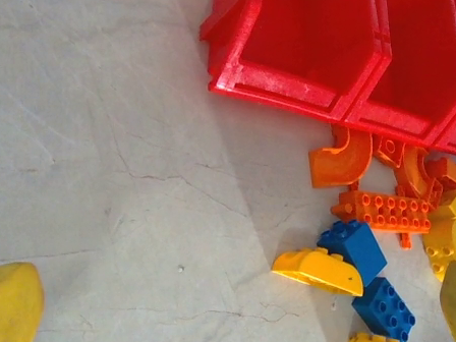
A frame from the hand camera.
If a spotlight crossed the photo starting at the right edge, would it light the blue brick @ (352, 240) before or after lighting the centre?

Before

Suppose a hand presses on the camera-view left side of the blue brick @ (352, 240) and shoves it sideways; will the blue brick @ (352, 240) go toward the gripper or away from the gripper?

Away from the gripper

